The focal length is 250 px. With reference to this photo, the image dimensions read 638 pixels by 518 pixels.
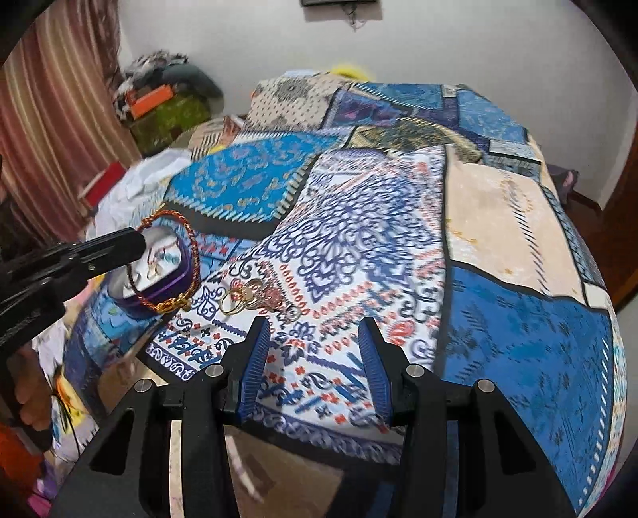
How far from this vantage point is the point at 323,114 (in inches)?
20.56

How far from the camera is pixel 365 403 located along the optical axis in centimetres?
9.9

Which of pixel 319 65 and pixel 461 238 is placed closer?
pixel 461 238

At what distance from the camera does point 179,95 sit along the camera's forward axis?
45.19 inches

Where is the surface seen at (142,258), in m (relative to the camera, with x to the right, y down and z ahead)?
(-0.186, -0.006, 0.227)

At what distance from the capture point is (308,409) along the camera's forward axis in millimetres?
99

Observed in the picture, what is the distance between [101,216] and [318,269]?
88.8 cm

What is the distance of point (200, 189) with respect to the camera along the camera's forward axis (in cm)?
30.7

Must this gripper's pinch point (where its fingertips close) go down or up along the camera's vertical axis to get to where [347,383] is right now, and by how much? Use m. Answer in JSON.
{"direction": "down", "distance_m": 0.023}

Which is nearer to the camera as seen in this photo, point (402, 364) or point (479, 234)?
point (402, 364)

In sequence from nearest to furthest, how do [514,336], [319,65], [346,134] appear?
[514,336]
[346,134]
[319,65]

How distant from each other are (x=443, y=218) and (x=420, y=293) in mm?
87

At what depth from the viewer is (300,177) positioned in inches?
11.25

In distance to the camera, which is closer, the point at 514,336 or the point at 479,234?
the point at 514,336

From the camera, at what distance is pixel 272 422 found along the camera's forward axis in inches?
3.71

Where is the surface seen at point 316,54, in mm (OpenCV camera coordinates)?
(32, -1194, 1026)

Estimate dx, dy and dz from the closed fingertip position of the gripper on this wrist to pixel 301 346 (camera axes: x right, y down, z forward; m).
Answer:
(-0.007, 0.009, 0.002)

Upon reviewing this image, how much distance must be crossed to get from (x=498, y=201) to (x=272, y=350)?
268mm

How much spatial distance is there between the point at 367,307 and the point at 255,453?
0.327 feet

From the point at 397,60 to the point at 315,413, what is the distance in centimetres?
150.3

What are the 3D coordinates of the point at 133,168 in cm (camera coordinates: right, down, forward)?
(-70.6, -37.9, 73.9)

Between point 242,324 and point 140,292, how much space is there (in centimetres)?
10.9

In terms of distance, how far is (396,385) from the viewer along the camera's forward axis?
0.070 metres

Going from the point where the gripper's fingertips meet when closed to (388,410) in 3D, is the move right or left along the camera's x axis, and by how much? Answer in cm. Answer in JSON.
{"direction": "right", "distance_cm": 2.3}

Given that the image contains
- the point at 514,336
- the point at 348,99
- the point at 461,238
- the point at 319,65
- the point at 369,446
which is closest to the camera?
the point at 369,446

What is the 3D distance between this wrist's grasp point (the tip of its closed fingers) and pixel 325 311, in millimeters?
18

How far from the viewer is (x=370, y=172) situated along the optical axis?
23.3 centimetres
